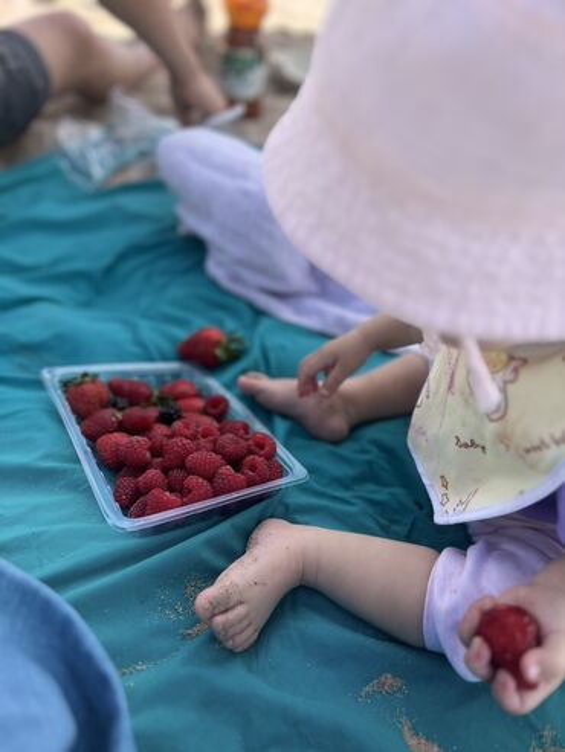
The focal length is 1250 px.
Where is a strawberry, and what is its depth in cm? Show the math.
Pixel: (509, 638)
Endpoints: (501, 604), (526, 688)
Span in pixels = √((526 − 501)² + (688 − 604)²) = 88 px
Actual span ≈ 4.6 cm
Depth = focal length × actual span ÷ span in pixels = 1250 × 4.6 ÷ 88 = 65.3 cm
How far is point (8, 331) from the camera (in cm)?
97.3
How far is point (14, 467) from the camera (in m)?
0.833
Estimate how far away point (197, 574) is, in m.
0.776
